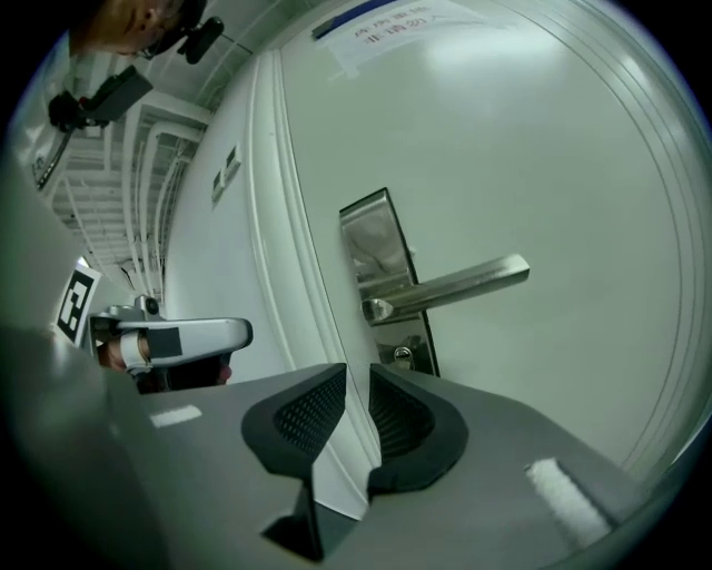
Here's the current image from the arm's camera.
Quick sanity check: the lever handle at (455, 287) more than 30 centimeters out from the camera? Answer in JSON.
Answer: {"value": false}
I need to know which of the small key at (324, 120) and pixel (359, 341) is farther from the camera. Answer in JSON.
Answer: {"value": null}
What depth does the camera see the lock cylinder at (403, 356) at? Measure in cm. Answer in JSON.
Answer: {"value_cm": 18.5}
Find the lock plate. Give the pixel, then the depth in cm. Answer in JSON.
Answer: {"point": [383, 277], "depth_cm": 18.7}
